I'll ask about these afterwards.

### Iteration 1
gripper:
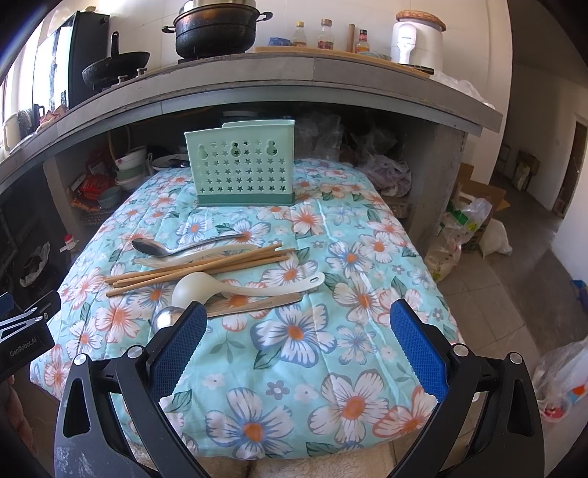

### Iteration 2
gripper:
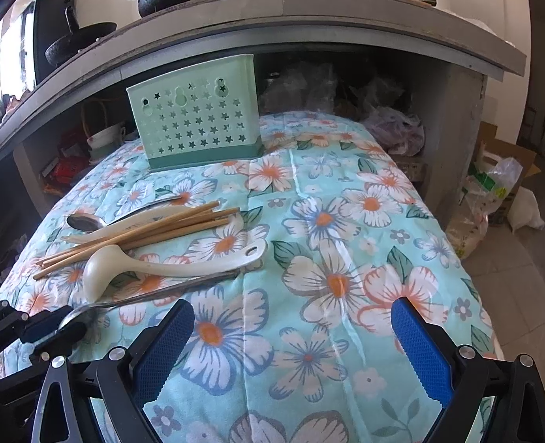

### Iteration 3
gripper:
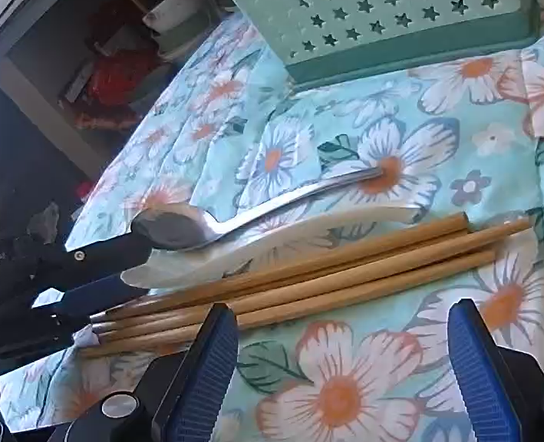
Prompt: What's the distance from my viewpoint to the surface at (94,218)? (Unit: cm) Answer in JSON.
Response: {"value_cm": 37.7}

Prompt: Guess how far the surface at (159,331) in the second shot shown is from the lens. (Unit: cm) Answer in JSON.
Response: {"value_cm": 8.1}

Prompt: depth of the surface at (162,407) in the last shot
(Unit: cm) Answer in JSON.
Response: {"value_cm": 8.3}

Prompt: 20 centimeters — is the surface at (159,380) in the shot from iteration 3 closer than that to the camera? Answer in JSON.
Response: {"value": true}

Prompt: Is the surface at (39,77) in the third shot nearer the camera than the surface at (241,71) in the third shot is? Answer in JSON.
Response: {"value": false}

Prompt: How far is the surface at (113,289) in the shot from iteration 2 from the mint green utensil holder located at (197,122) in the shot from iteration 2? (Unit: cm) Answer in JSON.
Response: {"value_cm": 22.9}

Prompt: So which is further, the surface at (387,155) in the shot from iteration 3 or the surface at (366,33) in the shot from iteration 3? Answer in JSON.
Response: {"value": "surface at (366,33) in the shot from iteration 3"}

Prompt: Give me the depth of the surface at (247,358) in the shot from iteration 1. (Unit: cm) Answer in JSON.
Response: {"value_cm": 17.5}

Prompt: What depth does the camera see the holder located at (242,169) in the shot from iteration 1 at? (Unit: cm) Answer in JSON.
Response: {"value_cm": 35.1}

